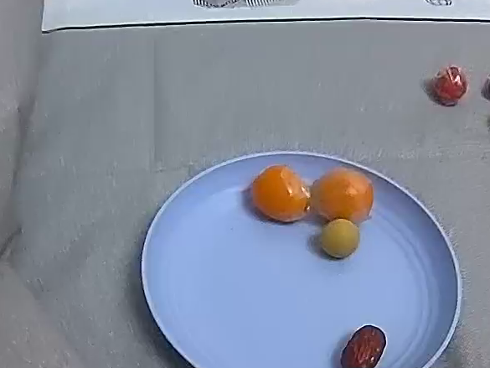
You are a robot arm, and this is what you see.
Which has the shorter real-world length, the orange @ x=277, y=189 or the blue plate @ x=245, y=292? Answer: the orange
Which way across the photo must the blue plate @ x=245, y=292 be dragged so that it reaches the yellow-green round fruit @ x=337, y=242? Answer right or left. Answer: right
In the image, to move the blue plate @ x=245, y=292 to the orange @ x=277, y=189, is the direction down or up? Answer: up
